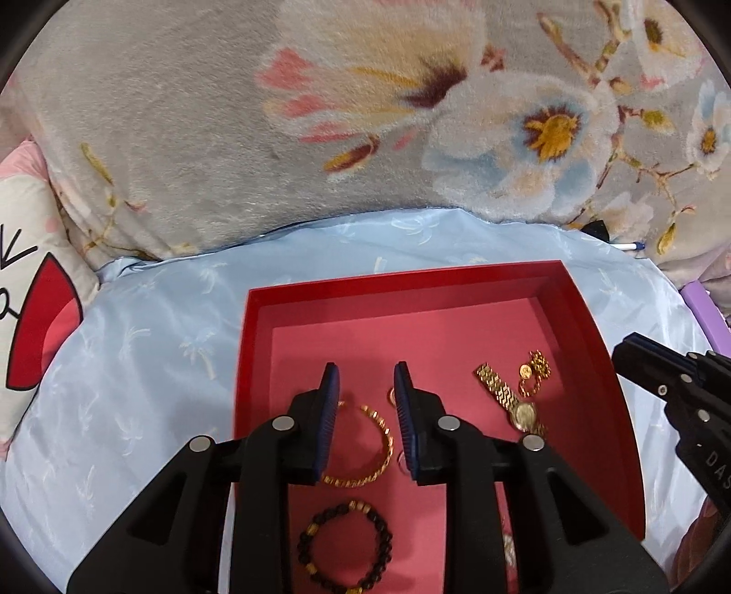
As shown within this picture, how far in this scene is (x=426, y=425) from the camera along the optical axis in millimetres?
78

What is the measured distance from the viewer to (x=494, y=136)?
0.21 meters

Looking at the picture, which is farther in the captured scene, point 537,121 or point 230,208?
point 230,208

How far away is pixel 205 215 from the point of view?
10.76 inches

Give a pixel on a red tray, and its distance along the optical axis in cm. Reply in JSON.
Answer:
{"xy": [594, 329], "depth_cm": 15.3}

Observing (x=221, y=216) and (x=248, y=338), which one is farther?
(x=221, y=216)

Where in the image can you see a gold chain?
(534, 370)

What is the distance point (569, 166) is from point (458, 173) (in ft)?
0.44

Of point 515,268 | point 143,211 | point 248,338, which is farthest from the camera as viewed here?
point 143,211

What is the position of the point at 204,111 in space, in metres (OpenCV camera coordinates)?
(-0.139, -0.159, 0.173)

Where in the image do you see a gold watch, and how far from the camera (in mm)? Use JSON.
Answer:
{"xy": [511, 402], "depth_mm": 170}

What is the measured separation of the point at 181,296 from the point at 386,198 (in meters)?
0.24

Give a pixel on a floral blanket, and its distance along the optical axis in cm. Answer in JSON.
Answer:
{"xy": [228, 127], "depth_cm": 19.3}

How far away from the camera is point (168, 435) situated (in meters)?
0.16

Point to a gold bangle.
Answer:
(379,457)

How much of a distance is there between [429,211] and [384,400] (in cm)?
20.3

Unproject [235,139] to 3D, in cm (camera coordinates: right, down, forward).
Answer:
(-11.6, -14.1, 20.4)

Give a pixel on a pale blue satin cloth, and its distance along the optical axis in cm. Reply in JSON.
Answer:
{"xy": [136, 347], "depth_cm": 20.5}

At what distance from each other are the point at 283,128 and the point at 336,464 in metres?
0.26

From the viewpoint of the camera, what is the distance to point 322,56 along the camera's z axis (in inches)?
5.91

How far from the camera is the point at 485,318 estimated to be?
8.49 inches

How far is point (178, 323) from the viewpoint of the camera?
0.746 ft

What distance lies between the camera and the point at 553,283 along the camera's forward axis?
0.648ft
